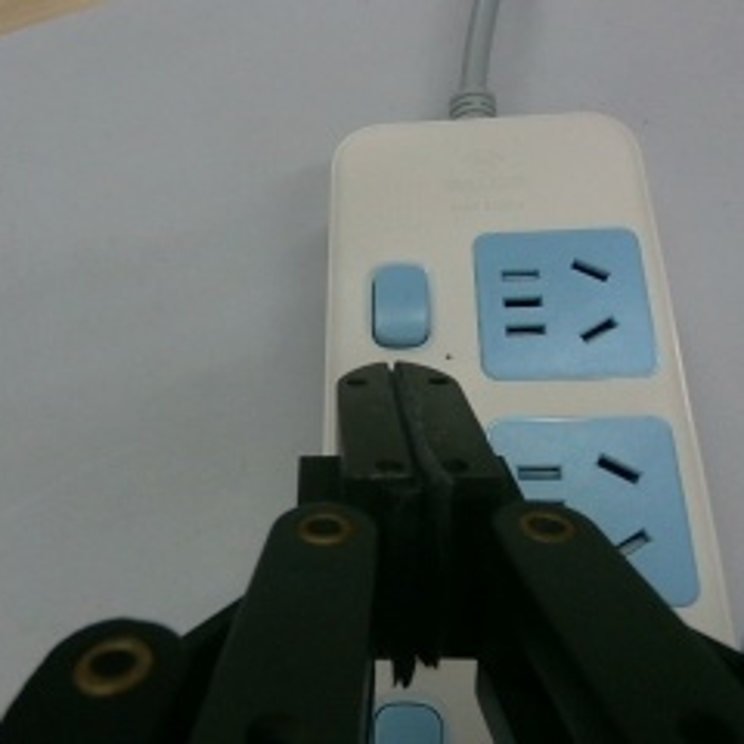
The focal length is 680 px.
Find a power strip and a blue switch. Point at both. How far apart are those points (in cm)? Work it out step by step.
Power strip: pixel (500, 277), depth ~ 14.0 cm
Blue switch: pixel (398, 277), depth ~ 14.1 cm
Difference in the image plane ~ 2.1 cm
Depth difference = 14.1 - 14.0 = 0.1 cm
Total distance = sqrt(difference in the image plane**2 + depth difference**2) = sqrt(2.1**2 + 0.1**2) = 2.1 cm
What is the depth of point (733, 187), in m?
0.177
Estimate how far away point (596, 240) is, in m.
0.141
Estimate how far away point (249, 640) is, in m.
0.055
